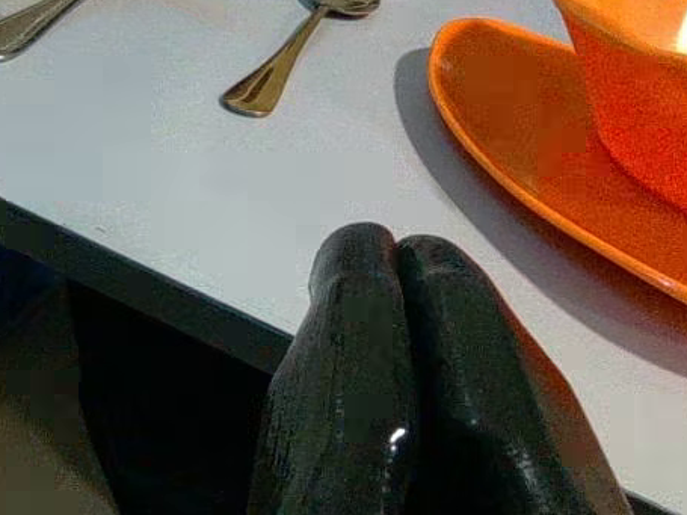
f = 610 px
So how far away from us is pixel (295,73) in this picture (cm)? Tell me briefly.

From where the picture was taken, pixel (295,73) is about 25.5 centimetres away.

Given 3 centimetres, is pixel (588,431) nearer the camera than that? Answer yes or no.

no

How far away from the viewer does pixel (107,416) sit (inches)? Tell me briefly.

The estimated depth of pixel (107,416) from the camera is 32.1 inches.

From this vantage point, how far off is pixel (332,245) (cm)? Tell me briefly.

Seen from the camera, pixel (332,245) lies at a depth of 8.7 centimetres.

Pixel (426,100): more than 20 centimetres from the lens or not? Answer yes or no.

yes

